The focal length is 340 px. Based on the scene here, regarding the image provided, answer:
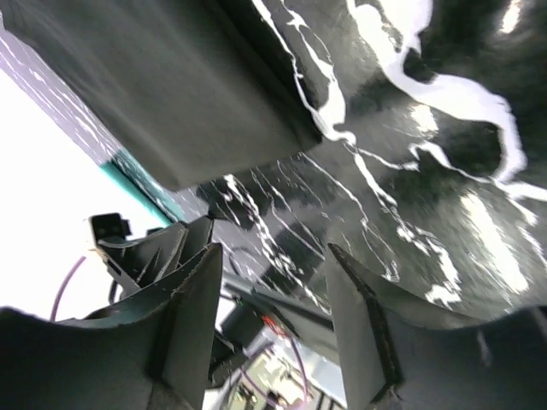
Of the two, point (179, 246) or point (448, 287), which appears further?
point (179, 246)

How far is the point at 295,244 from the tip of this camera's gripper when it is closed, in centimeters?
9.3

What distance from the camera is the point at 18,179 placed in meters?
0.646

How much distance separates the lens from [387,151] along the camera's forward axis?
11.5 centimetres

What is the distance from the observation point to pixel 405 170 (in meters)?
0.116

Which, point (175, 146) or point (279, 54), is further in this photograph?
point (175, 146)

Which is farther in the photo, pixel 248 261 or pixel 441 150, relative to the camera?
pixel 248 261

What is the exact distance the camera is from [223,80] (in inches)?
5.26

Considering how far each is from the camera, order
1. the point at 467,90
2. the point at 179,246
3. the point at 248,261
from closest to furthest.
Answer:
the point at 467,90, the point at 179,246, the point at 248,261

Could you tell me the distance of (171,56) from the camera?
0.147 m

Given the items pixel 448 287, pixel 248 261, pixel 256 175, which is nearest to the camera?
pixel 448 287

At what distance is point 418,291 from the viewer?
171 mm

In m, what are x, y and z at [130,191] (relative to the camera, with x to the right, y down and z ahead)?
(-0.229, -0.026, 0.521)

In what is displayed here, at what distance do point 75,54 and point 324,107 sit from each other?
0.631 feet

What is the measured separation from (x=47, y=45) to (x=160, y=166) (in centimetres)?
11.8

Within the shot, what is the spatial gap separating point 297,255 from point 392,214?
0.127 metres

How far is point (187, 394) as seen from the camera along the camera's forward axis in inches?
3.55

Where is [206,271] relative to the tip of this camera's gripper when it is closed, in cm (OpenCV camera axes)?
(-2.2, 0.2, -3.5)

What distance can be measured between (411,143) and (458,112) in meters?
0.019

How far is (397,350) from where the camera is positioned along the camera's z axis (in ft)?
0.203

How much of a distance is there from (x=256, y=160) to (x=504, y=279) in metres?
0.117

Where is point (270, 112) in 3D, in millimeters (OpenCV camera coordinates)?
(-2, -37, 130)

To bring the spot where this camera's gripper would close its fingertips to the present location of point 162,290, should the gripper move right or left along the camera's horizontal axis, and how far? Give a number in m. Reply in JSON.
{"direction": "left", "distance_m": 0.030}

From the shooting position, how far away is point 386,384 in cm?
6.8

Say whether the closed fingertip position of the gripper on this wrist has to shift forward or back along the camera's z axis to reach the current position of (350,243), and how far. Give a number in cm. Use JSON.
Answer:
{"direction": "forward", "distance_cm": 3.5}

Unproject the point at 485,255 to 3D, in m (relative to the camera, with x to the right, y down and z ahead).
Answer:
(0.075, 0.017, 0.119)

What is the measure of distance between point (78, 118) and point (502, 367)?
0.523 m
